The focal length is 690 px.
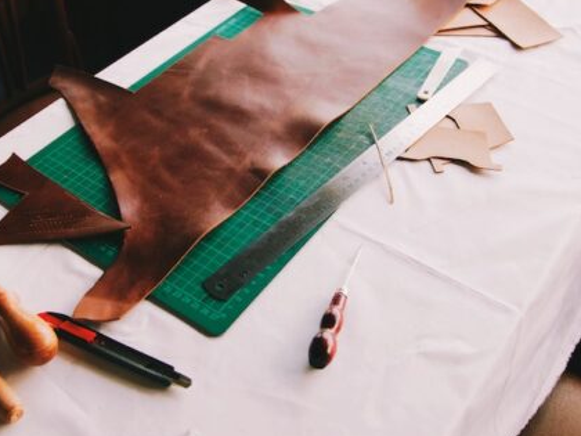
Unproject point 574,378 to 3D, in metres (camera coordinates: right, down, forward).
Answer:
(0.37, 0.21, 0.92)

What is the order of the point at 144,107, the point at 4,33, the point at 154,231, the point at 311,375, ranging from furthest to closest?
the point at 4,33, the point at 144,107, the point at 154,231, the point at 311,375

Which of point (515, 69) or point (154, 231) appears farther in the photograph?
point (515, 69)

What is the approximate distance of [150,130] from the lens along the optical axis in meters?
0.82

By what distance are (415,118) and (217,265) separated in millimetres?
318

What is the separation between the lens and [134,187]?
2.48 ft

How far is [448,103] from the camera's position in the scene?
85 cm

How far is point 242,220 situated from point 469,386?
278 millimetres

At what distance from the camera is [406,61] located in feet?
3.03

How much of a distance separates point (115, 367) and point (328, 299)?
0.67ft

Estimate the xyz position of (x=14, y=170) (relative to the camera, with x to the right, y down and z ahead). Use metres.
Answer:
(-0.32, -0.05, 0.78)

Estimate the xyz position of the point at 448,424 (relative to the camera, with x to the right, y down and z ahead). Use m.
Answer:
(0.13, 0.17, 0.58)

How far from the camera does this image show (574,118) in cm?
83

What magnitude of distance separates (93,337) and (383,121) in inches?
16.9

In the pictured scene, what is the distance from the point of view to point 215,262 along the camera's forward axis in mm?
692

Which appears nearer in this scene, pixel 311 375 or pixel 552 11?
pixel 311 375

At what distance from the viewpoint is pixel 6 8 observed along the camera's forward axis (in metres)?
1.25

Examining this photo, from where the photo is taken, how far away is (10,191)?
77cm

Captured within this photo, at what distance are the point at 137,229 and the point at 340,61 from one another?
1.25ft

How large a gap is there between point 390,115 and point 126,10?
193 centimetres

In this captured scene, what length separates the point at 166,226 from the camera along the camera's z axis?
72 centimetres

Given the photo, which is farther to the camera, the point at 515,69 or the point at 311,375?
the point at 515,69

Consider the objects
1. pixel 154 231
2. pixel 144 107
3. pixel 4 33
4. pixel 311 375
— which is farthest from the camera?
pixel 4 33
